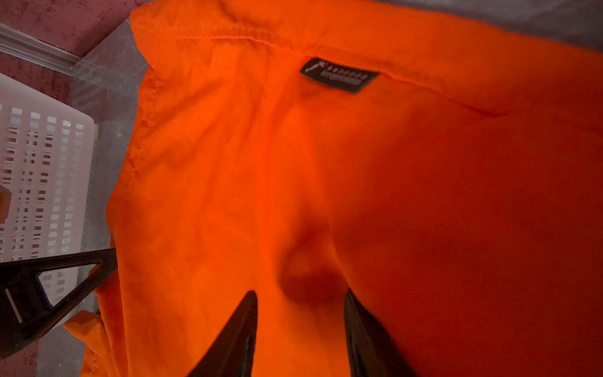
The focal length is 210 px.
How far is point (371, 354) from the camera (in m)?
0.062
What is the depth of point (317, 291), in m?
0.104
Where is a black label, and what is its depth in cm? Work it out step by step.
Pixel: (339, 74)
Edges: (336, 88), (341, 65)
Size in the image = √((341 − 336)² + (88 − 65)²) = 24 px
Real size ≈ 1.1 cm
Distance = focal length × real size / size in the image = 210 × 1.1 / 24 = 9.6 cm
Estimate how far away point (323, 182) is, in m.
0.103
